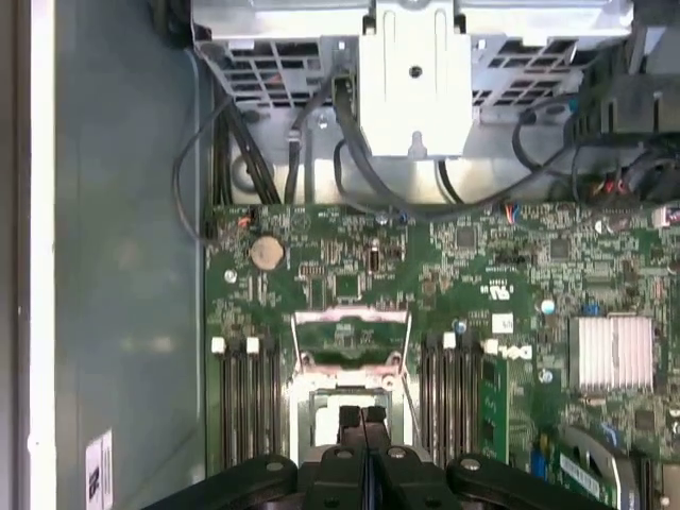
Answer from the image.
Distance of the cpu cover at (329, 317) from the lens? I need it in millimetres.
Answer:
approximately 261 mm
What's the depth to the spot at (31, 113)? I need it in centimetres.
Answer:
approximately 11.4 cm
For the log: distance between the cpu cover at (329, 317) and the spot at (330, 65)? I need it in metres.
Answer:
approximately 0.142 m
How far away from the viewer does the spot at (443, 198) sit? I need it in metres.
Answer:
approximately 0.272 m
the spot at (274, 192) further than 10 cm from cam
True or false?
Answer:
true
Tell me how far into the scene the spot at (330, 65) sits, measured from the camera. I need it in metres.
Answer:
approximately 0.210 m
